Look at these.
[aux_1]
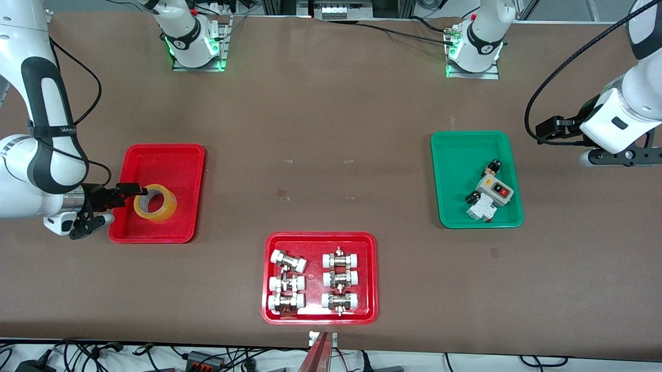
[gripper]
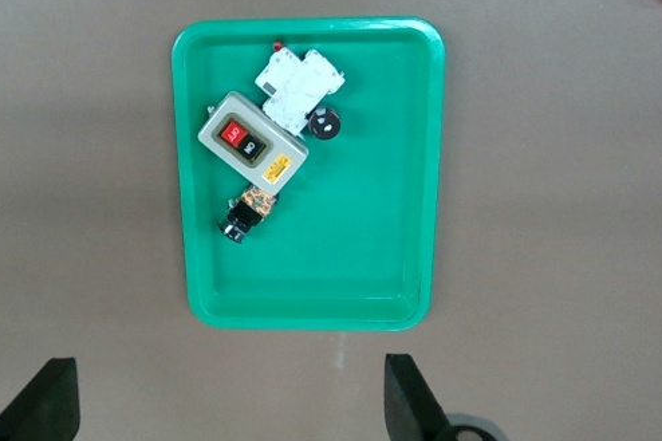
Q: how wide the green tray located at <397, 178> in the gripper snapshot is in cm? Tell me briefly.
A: I'd estimate 26.4 centimeters.
